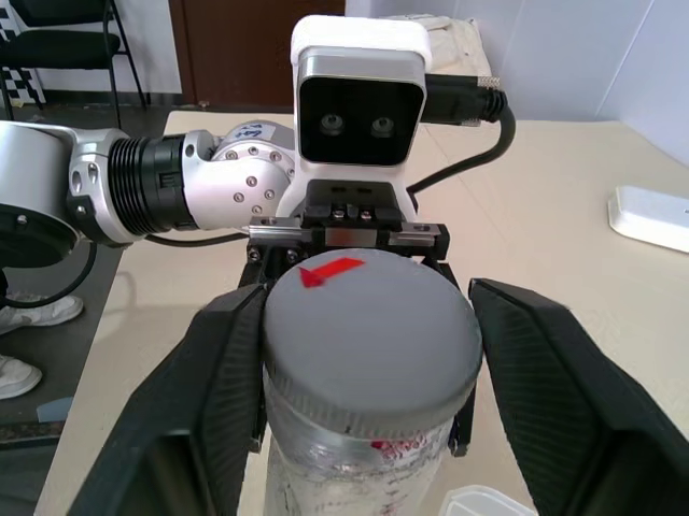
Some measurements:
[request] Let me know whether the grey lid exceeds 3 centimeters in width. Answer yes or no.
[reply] yes
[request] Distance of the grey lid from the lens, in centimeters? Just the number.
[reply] 8.7
